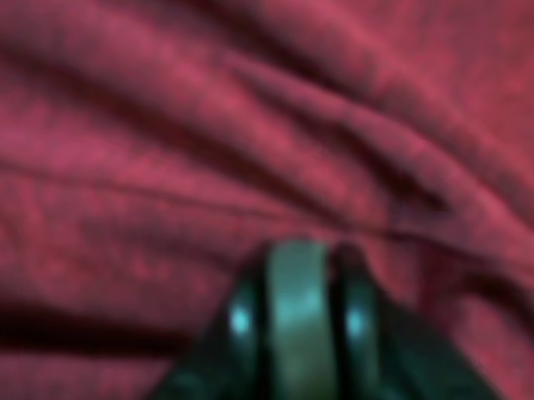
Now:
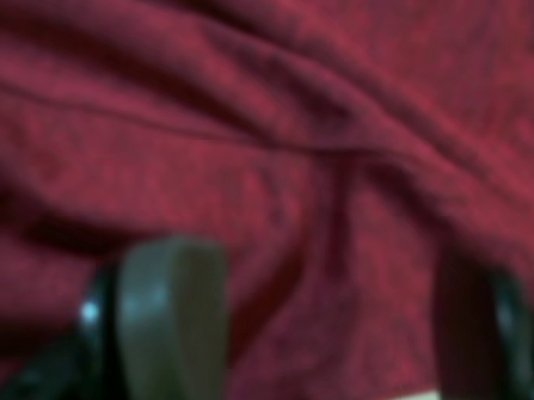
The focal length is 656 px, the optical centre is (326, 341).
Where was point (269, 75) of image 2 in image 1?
[335, 139]
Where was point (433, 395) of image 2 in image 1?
out of view
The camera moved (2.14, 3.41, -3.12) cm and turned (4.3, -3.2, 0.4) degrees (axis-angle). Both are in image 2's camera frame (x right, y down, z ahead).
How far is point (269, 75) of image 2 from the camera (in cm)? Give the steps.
Match in image 1: (335, 139)
Lens distortion: small
With the camera's turn undone = (335, 139) rotated by (-4.3, 3.2, -0.4) degrees = (370, 191)
Shift in y = 191 - 75 = 116 px
Pixels from centre = 191 - 341 = -150 px
Depth = (focal length × move down - pixels from centre × move ahead) / shift = (656 × 3.41 - (-150) × (-3.12)) / 116 = (2236.96 - 468) / 116 = 1768.96 / 116 = 15.2 cm
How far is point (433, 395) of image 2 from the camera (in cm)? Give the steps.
Match in image 1: out of view, so can't triangulate
Depth ≈ 15.4 cm
